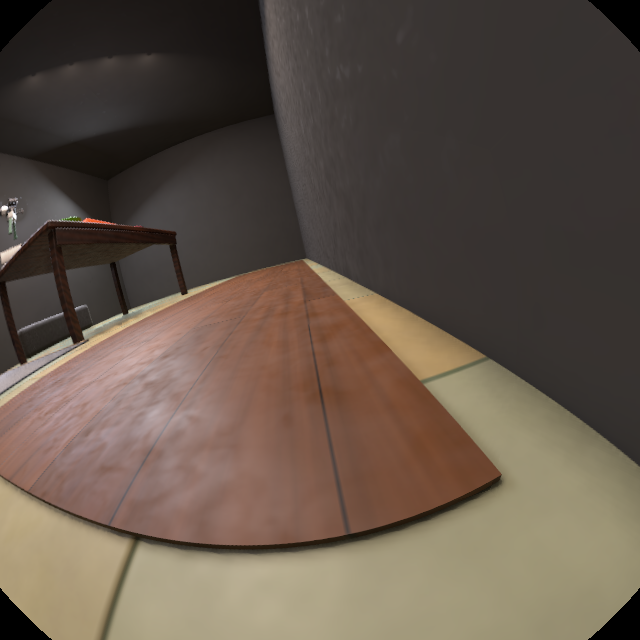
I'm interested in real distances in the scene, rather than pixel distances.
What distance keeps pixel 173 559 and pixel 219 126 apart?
4616 mm

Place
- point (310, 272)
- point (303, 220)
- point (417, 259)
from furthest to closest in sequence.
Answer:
point (303, 220), point (310, 272), point (417, 259)

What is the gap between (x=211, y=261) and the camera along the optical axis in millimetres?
3641

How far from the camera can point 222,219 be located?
348.8 cm

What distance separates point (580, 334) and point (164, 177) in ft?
15.605

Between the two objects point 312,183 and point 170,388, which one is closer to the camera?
point 170,388

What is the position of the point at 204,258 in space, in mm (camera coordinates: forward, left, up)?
(3615, 1828, 973)

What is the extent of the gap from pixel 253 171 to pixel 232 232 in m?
1.026

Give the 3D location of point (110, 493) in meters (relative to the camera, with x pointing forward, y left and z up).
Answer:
(0.092, 0.132, -0.110)

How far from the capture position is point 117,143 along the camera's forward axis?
2.157 meters

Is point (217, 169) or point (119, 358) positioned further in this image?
point (217, 169)

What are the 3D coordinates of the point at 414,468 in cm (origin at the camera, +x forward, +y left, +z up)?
(9.7, -4.4, -6.9)

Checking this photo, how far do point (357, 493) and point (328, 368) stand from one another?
0.129m

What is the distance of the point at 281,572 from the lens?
62mm

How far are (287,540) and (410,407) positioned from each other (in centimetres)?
10.2

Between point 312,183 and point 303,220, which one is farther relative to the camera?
point 303,220

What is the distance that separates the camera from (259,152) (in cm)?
325.4

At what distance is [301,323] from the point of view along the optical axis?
1.211ft

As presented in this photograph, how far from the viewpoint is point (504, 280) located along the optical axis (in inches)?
5.50

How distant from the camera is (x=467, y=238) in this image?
0.556 ft

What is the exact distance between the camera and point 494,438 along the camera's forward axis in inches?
3.98

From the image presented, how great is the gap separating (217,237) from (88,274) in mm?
2203

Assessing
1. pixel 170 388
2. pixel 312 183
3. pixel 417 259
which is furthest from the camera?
pixel 312 183
